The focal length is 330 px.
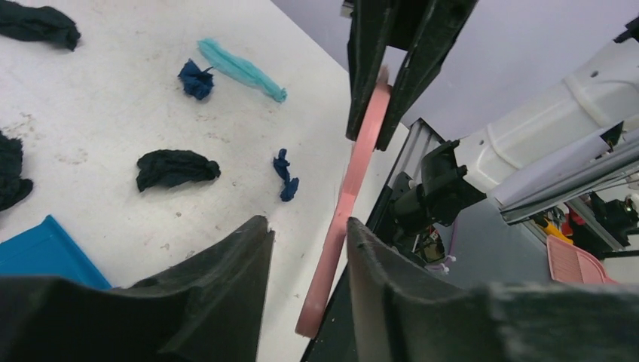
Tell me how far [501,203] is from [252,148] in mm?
601

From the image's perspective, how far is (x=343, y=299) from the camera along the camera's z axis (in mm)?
400

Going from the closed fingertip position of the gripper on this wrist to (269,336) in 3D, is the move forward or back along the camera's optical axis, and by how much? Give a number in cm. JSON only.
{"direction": "forward", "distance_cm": 18.0}

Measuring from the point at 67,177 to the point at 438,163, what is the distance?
42.0 centimetres

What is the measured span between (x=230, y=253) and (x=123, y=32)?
451mm

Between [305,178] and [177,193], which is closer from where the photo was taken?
[177,193]

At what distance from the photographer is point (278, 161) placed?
0.438 metres

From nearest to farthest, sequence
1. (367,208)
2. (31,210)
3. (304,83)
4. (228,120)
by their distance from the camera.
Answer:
1. (31,210)
2. (228,120)
3. (367,208)
4. (304,83)

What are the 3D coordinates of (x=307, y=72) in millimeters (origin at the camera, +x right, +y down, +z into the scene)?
(-20, -208, 600)

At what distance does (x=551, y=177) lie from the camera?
667 mm

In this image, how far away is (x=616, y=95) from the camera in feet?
0.981

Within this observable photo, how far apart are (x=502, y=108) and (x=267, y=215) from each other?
530mm

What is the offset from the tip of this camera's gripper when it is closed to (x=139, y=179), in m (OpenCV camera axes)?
(-0.168, -0.022, 0.166)

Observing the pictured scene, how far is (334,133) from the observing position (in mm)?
552

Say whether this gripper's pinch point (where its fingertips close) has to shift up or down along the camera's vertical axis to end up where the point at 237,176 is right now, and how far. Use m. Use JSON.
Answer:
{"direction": "up", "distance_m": 0.027}

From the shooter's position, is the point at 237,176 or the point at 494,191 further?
the point at 494,191

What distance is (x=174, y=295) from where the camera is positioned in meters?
0.055

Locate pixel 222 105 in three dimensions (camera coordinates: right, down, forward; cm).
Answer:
(-13.1, -11.0, 44.9)

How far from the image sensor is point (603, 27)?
50.8cm

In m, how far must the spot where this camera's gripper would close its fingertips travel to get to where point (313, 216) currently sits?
0.290

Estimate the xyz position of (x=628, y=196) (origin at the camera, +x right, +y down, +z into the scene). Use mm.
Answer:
(1117, 41, 1161)

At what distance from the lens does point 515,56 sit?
0.580m

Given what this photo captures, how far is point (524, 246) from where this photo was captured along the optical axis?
2.372 ft

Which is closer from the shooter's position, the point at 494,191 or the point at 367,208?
the point at 367,208

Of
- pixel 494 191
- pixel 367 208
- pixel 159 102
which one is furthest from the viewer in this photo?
pixel 494 191

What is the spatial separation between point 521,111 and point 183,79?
41.3 cm

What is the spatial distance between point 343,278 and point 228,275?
35.2 centimetres
